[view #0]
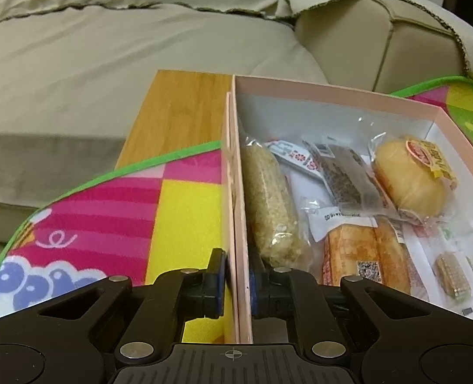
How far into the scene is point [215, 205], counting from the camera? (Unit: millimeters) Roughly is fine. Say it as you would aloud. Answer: two hundred thirty millimetres
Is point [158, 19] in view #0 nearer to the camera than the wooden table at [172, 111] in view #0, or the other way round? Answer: the wooden table at [172, 111] in view #0
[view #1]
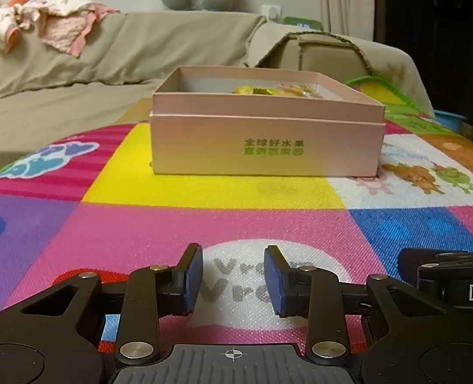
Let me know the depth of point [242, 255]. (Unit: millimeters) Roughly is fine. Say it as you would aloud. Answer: one hundred eighty-one millimetres
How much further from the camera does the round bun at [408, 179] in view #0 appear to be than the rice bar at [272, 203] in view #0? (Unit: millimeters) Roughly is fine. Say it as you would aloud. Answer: thirty-six millimetres
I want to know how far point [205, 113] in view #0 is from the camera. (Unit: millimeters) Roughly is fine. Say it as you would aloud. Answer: three hundred twenty-six millimetres
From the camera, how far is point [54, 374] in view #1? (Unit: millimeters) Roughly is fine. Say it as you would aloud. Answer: forty-eight millimetres
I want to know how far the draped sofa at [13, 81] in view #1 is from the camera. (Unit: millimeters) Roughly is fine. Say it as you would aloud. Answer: one thousand fifty-five millimetres
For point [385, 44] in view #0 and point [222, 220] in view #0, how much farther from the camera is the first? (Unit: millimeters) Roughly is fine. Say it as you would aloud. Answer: one hundred sixty-six millimetres
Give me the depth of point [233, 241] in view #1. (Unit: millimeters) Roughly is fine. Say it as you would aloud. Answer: one hundred ninety-three millimetres
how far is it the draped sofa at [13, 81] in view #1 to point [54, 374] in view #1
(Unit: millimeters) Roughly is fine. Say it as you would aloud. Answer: one thousand four hundred twenty-five millimetres
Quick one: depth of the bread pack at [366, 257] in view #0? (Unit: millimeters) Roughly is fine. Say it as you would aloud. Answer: one hundred sixty-nine millimetres
